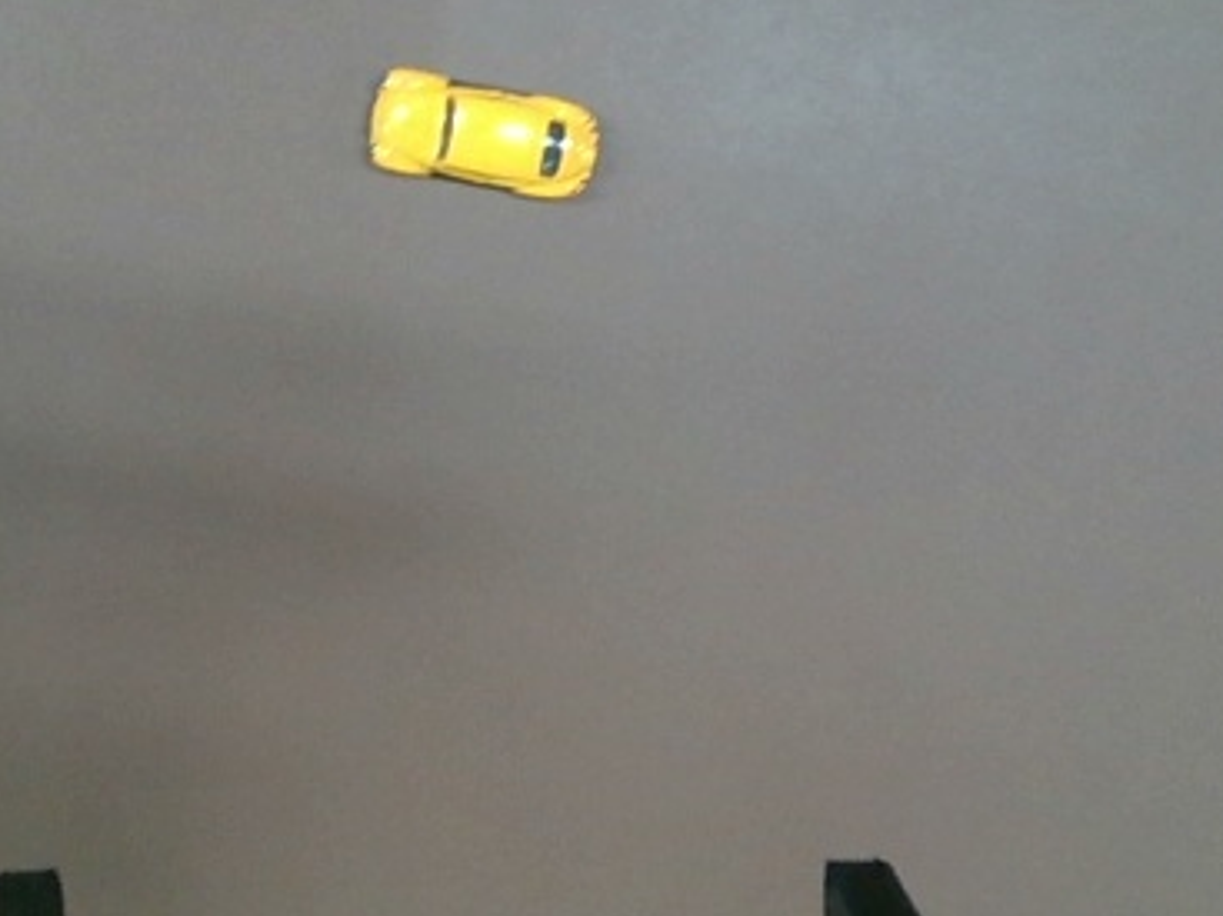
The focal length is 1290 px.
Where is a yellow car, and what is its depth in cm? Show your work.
Position in the image: (531, 144)
Edges: (371, 113), (593, 158)
Span in the image = sqrt((593 - 371)^2 + (158 - 113)^2) = 227 px
True span: about 10.3 cm
Depth = focal length * true span / span in the image = 1290 * 10.3 / 227 = 58.5 cm
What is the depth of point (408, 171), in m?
0.61
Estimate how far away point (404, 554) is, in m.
0.66
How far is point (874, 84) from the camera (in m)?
0.61
